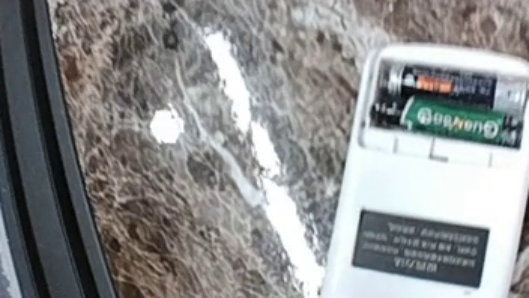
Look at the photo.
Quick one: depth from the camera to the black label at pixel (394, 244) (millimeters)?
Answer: approx. 141 mm
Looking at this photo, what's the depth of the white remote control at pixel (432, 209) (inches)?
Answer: approx. 5.5 in
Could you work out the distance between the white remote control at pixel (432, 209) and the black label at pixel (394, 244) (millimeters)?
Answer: approx. 14 mm
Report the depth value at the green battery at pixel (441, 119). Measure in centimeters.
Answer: approx. 14.6 cm
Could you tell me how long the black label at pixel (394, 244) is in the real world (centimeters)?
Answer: approx. 3.6 cm
